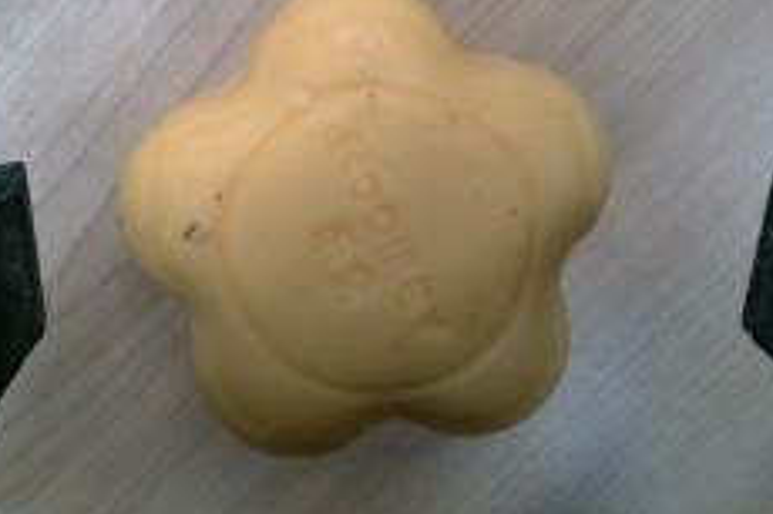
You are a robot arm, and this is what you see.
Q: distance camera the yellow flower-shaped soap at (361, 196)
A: about 8.7 cm
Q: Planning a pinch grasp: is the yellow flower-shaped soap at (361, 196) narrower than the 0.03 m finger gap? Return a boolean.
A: false
